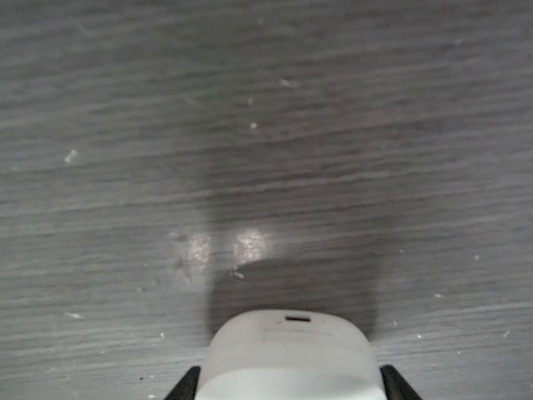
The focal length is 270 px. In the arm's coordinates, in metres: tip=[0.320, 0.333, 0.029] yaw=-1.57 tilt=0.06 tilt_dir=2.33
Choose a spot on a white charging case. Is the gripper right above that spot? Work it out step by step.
White charging case: at (290, 386)
Going straight down, the gripper lands at: (290, 379)
Offset right in the image ≈ 0.000 m
Offset up in the image ≈ 0.014 m (measured in the arm's xy plane; from this camera angle, the point appears below the landing spot)
Image right, in the arm's axes = (cos(yaw), sin(yaw)) = (cos(-1.57), sin(-1.57)) = (0.001, -1.000)
Image up, in the arm's axes = (-sin(yaw), cos(yaw)) = (1.000, 0.001)
Move = offset right × image right + offset up × image up = 0.000 × (0.001, -1.000) + 0.014 × (1.000, 0.001) = (0.014, 0.000) m
New position = tip + move = (0.320, 0.333) + (0.014, 0.000) = (0.334, 0.333) m
Distance to move = √(0.014² + 0.000²) = 0.014 m
Lined up (within 0.02 m)? 0.014 < 0.02, so yes
